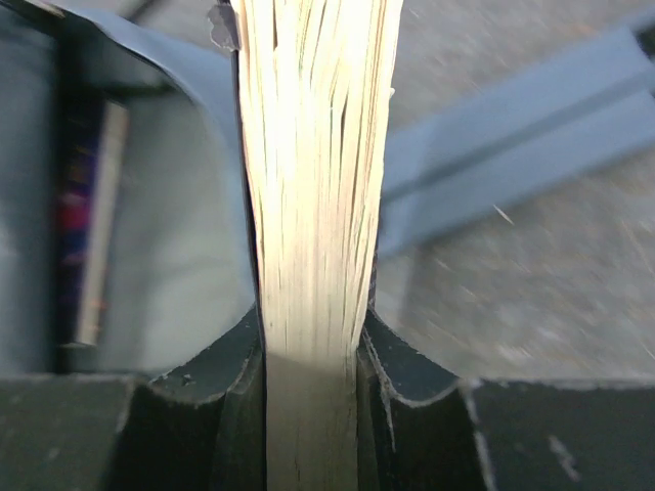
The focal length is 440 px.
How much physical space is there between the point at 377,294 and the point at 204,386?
28.0 cm

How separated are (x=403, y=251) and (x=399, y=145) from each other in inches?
3.36

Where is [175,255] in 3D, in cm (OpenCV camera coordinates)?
(-12.2, 0.8, 35.0)

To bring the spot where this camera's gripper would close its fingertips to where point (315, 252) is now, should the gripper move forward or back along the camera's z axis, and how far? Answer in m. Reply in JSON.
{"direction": "back", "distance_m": 0.058}

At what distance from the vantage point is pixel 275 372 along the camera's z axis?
0.314 feet

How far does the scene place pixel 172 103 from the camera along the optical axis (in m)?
0.376

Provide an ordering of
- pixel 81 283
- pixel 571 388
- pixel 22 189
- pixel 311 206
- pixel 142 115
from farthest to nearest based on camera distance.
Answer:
pixel 142 115
pixel 81 283
pixel 22 189
pixel 311 206
pixel 571 388

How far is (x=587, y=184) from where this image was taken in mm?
315

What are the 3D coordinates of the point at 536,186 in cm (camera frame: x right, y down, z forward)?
(15.2, -4.3, 32.4)

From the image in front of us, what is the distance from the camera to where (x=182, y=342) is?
13.28 inches

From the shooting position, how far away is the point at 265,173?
0.087 m

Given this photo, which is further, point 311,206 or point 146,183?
point 146,183

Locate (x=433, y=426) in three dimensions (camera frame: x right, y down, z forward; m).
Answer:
(0.011, 0.019, 0.046)

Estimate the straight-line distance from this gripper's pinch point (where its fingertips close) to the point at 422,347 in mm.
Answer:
203

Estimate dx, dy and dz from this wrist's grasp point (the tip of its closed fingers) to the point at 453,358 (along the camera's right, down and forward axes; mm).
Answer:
(97, 65, 173)

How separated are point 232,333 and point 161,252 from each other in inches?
10.91

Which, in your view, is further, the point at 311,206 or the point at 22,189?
the point at 22,189

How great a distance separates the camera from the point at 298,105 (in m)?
0.085

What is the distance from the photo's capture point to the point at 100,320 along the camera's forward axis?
351 millimetres

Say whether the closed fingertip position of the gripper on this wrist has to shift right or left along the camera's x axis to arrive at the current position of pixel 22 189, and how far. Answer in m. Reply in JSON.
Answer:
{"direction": "left", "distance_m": 0.201}

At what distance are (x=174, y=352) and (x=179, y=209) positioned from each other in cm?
11.4

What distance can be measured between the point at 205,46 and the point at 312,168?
39.5cm

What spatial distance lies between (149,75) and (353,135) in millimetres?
357

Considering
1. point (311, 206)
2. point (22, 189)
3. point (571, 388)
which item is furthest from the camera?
point (22, 189)

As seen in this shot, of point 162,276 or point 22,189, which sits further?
point 162,276

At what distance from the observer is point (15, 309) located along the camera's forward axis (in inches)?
10.88

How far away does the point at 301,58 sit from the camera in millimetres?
83
